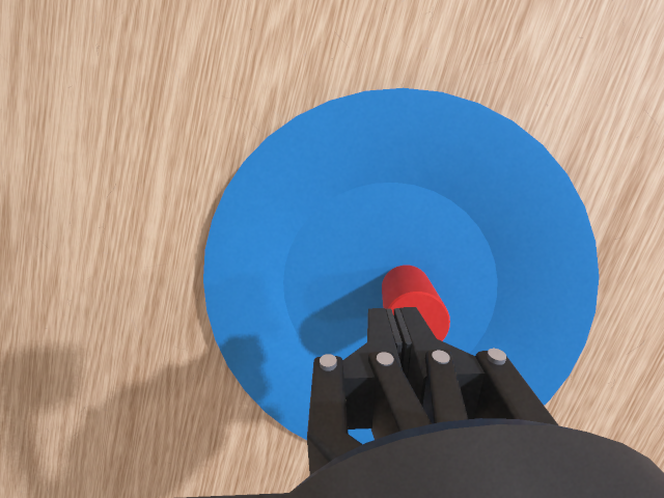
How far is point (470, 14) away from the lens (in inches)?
7.13

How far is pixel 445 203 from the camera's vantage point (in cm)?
19.7

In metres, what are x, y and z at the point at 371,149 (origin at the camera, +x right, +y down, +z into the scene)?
(0.023, -0.057, 0.190)

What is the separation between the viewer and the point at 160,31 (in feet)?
0.664

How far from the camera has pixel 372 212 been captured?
0.665 ft

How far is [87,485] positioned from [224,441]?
13.3 centimetres

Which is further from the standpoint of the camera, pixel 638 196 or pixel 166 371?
pixel 166 371

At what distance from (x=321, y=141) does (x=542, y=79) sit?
126mm

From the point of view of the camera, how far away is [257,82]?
0.201 m

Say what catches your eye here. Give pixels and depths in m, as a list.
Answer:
- cylinder (416,294): 0.152 m
- plate (383,215): 0.202 m

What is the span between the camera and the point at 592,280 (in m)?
0.184

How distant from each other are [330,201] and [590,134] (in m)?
0.150

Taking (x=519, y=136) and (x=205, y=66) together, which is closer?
(x=519, y=136)

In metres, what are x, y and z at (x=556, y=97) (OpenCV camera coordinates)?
(0.124, -0.084, 0.183)

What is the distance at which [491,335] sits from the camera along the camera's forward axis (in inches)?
8.13

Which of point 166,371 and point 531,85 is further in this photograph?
point 166,371

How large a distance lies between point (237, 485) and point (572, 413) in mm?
244

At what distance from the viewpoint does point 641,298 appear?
197mm
